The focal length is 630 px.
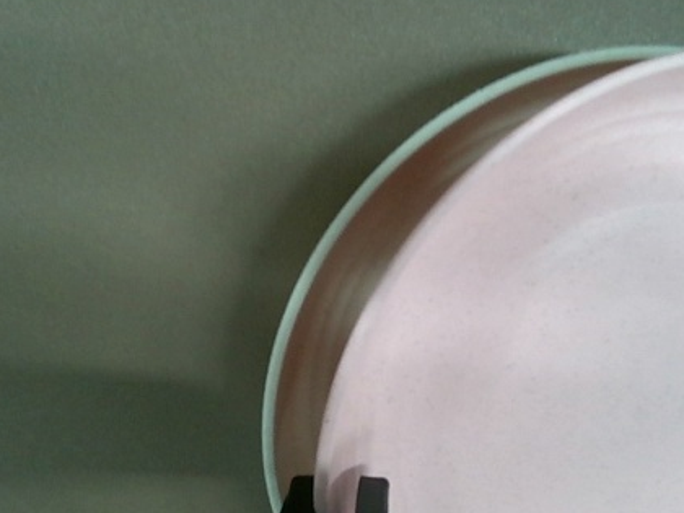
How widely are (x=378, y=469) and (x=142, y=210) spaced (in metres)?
0.090

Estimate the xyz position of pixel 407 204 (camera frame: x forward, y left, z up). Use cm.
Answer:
(16.6, -1.7, 1.3)

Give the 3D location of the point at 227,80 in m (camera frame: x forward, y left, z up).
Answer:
(0.157, 0.027, 0.042)

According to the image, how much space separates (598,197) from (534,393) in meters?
0.058

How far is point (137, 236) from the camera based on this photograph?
16.3 centimetres

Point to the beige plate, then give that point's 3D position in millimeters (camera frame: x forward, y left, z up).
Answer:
(315, 320), at (171, 7, -17)

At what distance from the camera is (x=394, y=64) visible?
162mm

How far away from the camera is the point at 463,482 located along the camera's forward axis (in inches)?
6.91

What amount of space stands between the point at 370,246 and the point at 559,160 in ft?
0.171

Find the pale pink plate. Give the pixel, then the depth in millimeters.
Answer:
(619, 362), 179 millimeters

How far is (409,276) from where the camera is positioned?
6.03 inches

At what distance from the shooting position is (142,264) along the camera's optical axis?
0.164 m

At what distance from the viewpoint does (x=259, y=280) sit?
0.170 meters

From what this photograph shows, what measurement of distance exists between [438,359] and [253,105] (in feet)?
0.263

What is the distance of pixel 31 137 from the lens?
15.4 centimetres

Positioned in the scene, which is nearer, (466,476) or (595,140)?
(595,140)

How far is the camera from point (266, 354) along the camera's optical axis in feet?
0.574
